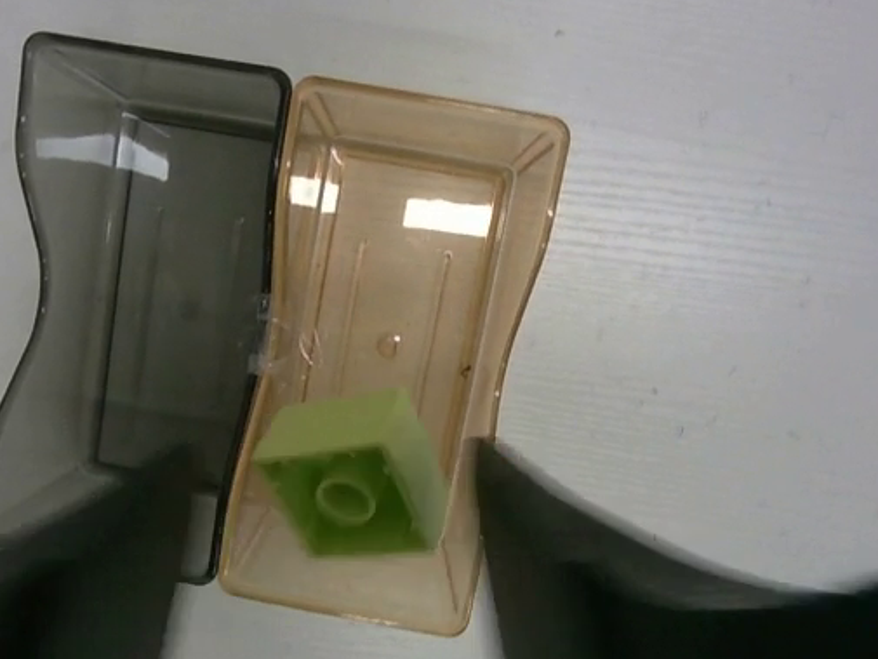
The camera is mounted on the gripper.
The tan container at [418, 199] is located 140mm from the end effector's fingertips.
